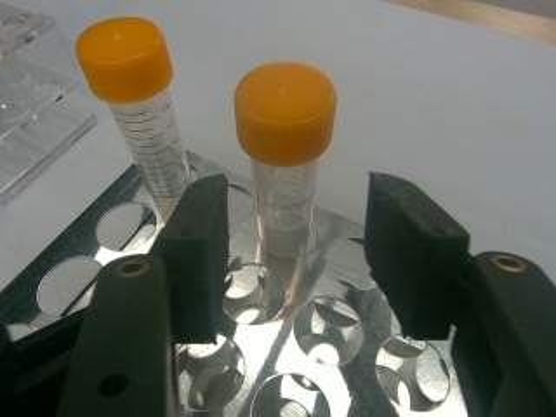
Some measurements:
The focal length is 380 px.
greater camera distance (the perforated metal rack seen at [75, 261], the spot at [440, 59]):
spot at [440, 59]
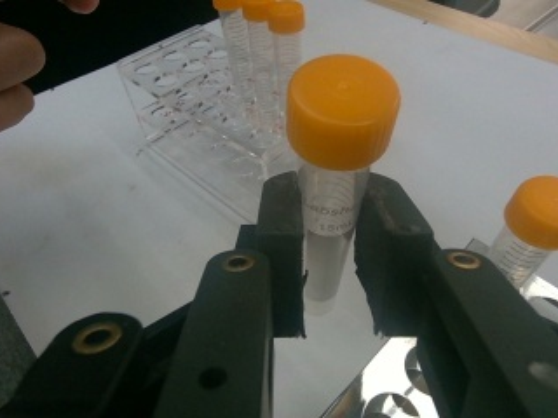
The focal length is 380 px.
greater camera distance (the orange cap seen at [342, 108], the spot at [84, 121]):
spot at [84, 121]
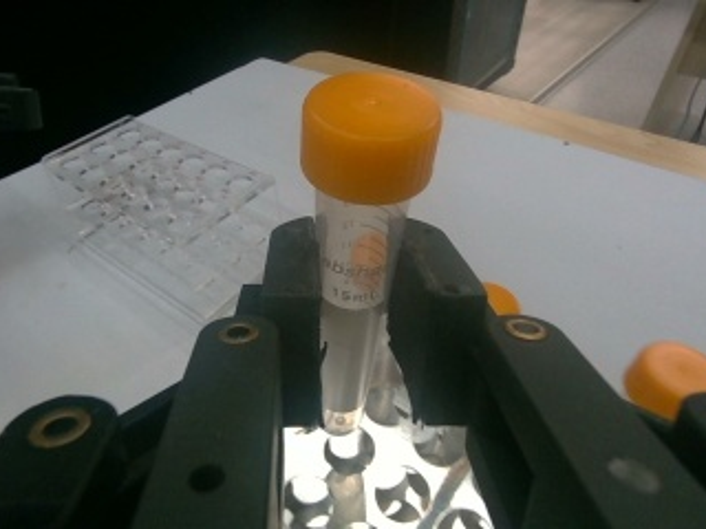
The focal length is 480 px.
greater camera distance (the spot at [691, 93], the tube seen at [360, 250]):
spot at [691, 93]
